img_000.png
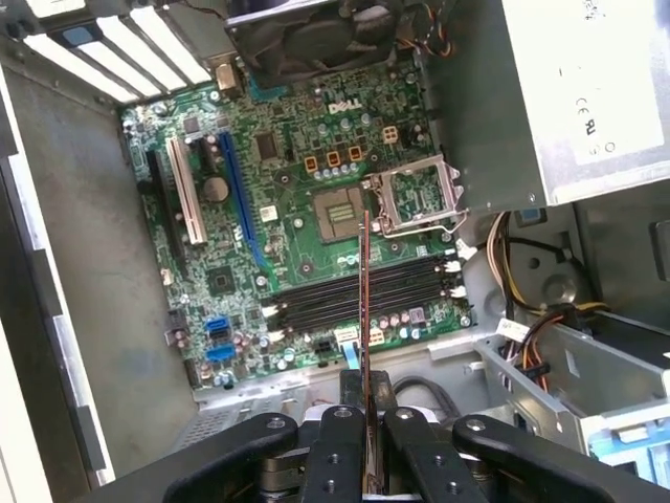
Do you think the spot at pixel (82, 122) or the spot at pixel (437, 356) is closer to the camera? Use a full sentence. Between the spot at pixel (82, 122) and the spot at pixel (437, 356), the one that comes first in depth is the spot at pixel (82, 122).
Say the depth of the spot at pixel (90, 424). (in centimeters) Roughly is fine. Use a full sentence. From where the picture was taken, the spot at pixel (90, 424) is about 20 centimetres away.
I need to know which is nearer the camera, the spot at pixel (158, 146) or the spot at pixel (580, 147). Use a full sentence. Of the spot at pixel (158, 146) and the spot at pixel (580, 147), the shallower in depth is the spot at pixel (580, 147).
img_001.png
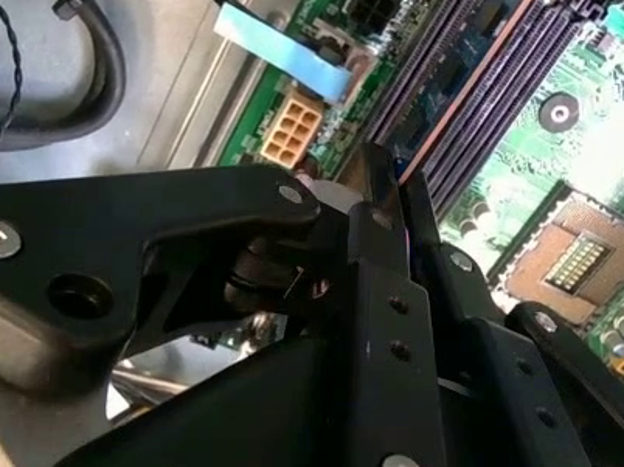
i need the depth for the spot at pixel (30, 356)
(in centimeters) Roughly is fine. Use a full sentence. The distance between the lens and the spot at pixel (30, 356) is 7 centimetres.
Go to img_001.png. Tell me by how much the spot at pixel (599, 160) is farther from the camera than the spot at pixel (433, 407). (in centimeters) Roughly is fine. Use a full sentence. The depth gap between the spot at pixel (433, 407) and the farther spot at pixel (599, 160) is 11 centimetres.
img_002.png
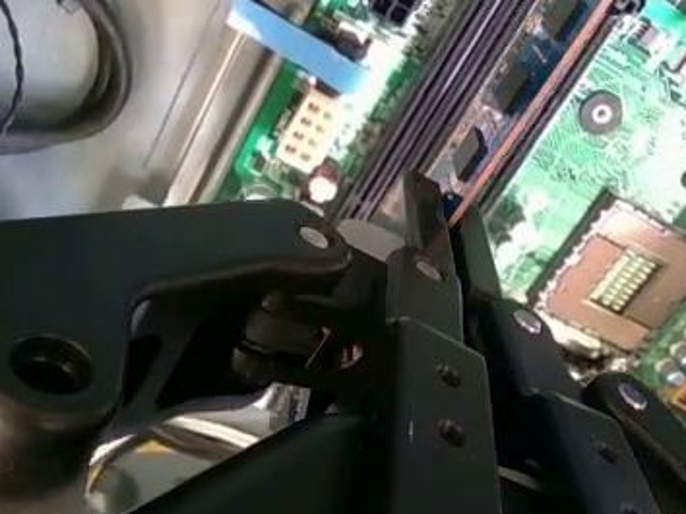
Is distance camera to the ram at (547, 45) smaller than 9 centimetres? Nope.
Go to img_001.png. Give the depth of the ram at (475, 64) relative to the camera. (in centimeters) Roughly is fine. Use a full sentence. The camera is separated from the ram at (475, 64) by 16 centimetres.
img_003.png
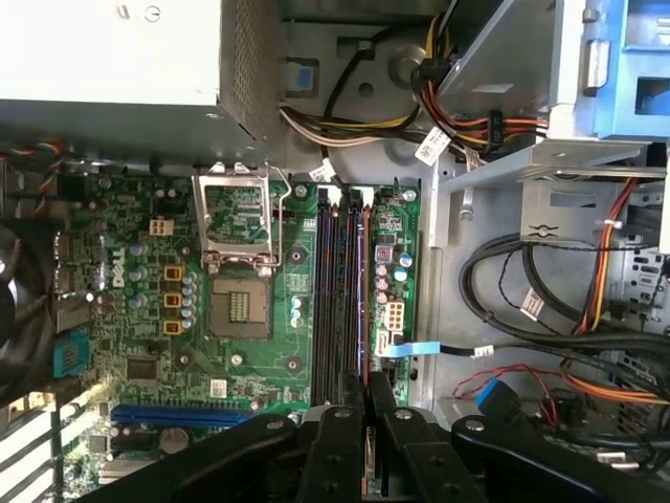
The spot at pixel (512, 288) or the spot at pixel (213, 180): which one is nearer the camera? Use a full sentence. Measured from the camera, the closer of the spot at pixel (512, 288) and the spot at pixel (213, 180) is the spot at pixel (213, 180).
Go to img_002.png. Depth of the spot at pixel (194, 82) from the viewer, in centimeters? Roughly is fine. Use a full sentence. The range from the camera to the spot at pixel (194, 82) is 21 centimetres.
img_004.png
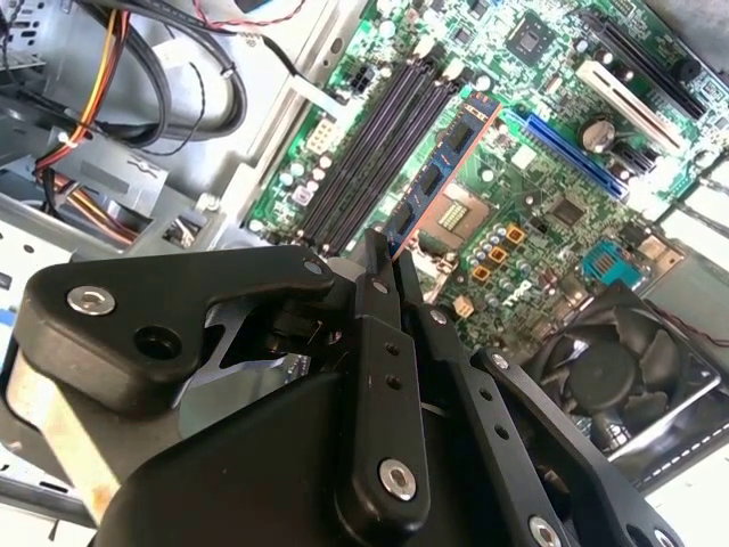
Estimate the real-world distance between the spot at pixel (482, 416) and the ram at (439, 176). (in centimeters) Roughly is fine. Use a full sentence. The distance of the spot at pixel (482, 416) from the ram at (439, 176) is about 9 centimetres.
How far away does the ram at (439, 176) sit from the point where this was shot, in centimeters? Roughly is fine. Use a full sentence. The camera sees the ram at (439, 176) at a depth of 15 centimetres.
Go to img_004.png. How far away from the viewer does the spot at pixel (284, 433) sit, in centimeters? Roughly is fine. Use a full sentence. The spot at pixel (284, 433) appears at a camera distance of 7 centimetres.
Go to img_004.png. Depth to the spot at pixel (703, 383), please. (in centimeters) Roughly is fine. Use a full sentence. The spot at pixel (703, 383) lies at roughly 21 centimetres from the camera.
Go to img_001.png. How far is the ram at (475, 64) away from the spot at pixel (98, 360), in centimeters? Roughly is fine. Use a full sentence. As the crow flies, the ram at (475, 64) to the spot at pixel (98, 360) is 13 centimetres.
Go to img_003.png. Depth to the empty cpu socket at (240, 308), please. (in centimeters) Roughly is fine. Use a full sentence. The range from the camera to the empty cpu socket at (240, 308) is 28 centimetres.
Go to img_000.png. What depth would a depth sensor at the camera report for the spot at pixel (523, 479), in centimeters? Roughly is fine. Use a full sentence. The spot at pixel (523, 479) appears at a camera distance of 9 centimetres.
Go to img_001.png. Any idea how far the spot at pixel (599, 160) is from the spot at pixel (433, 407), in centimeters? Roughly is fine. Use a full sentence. distance from the spot at pixel (599, 160) to the spot at pixel (433, 407) is roughly 14 centimetres
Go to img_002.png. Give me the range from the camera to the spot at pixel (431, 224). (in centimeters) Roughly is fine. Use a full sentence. The spot at pixel (431, 224) lies at roughly 14 centimetres from the camera.
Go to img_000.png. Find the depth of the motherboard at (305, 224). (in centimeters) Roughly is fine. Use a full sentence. The camera depth at the motherboard at (305, 224) is 34 centimetres.
